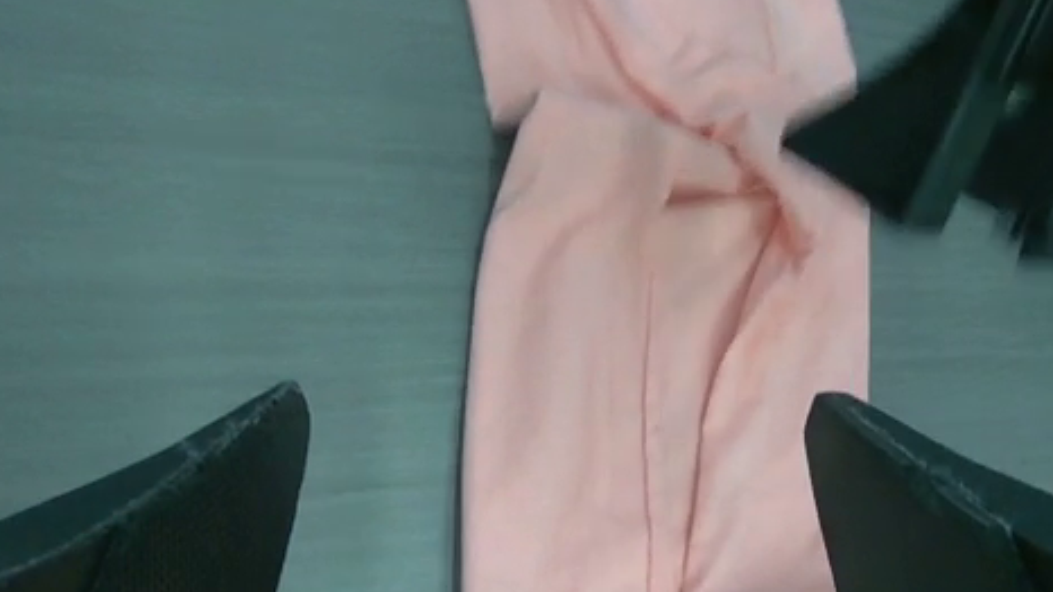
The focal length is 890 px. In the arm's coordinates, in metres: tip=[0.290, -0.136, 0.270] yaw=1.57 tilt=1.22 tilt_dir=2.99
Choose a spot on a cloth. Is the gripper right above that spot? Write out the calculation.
Cloth: pixel (676, 274)
Spot straight below the gripper: (338, 516)
Offset right in the picture ≈ 0.163 m
Offset up in the picture ≈ 0.128 m
Picture right, in the arm's axes = (cos(yaw), sin(yaw)) = (cos(1.57), sin(1.57)) = (0.001, 1.000)
Picture up, in the arm's axes = (-sin(yaw), cos(yaw)) = (-1.000, 0.001)
Move = offset right × picture right + offset up × picture up = 0.163 × (0.001, 1.000) + 0.128 × (-1.000, 0.001) = (-0.128, 0.163) m
Goal = tip + move = (0.290, -0.136) + (-0.128, 0.163) = (0.162, 0.027) m
Distance to move = √((-0.128)² + 0.163²) = 0.207 m
Lined up (within 0.02 m)? 0.207 ≥ 0.02, so no
